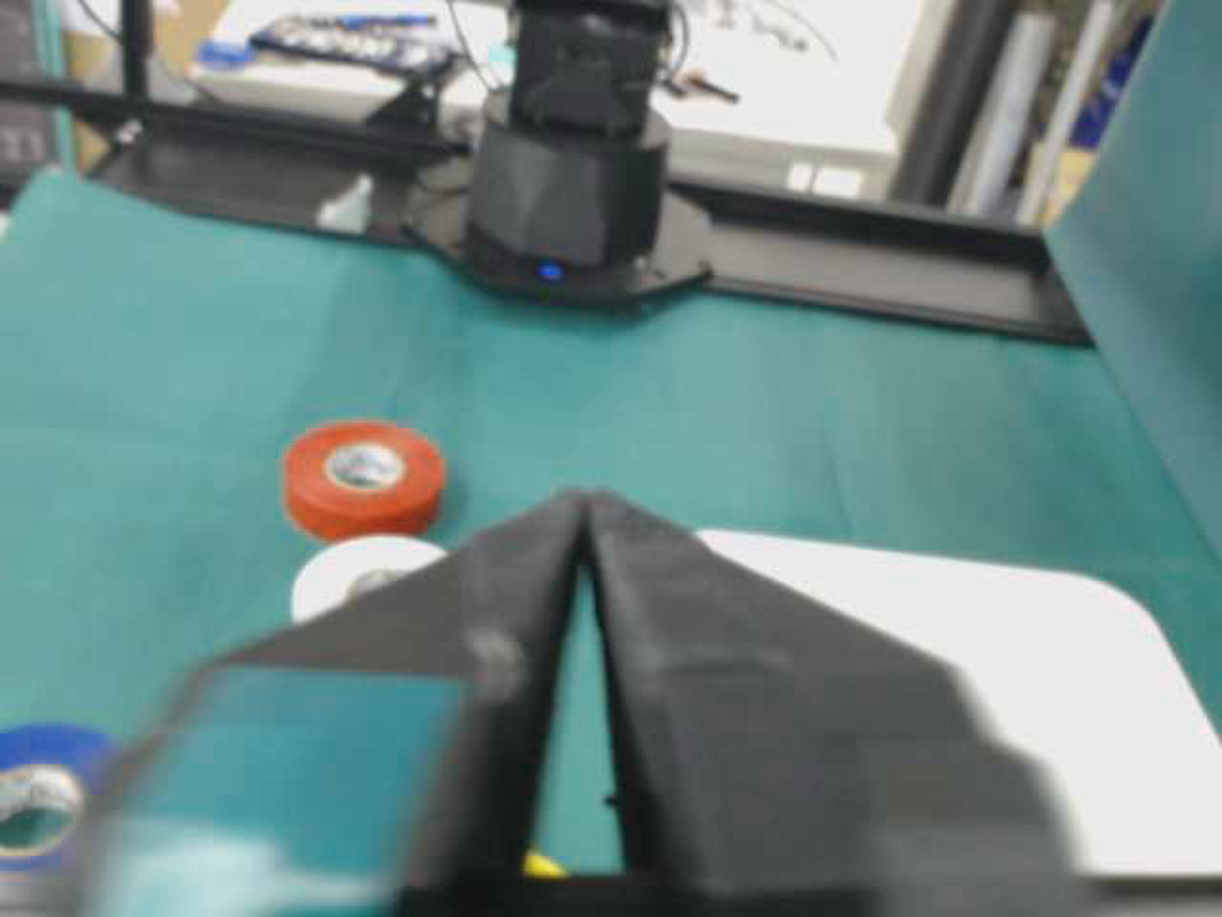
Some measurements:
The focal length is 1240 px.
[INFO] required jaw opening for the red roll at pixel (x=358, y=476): 7.1 cm
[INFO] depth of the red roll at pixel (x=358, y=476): 58.0 cm
